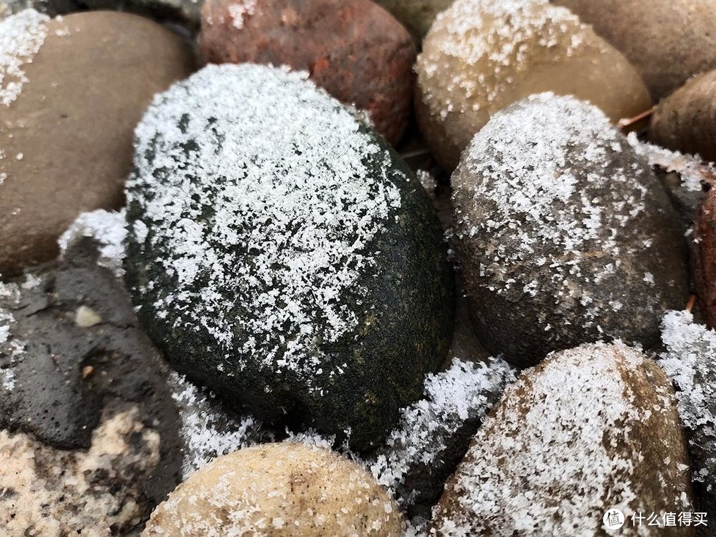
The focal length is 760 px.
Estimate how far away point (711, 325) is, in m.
0.17
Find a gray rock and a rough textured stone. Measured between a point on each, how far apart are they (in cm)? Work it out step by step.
Gray rock: pixel (563, 233), depth ≈ 16.8 cm
Rough textured stone: pixel (286, 252), depth ≈ 17.3 cm
Offset in the image plane ≈ 6.2 cm
Depth offset = 17.3 − 16.8 = 0.5 cm
Straight-line distance = √(offset in the image plane² + depth offset²) = √(6.2² + 0.5²) = 6.2 cm
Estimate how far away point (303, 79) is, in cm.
19.7
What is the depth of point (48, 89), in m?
0.20
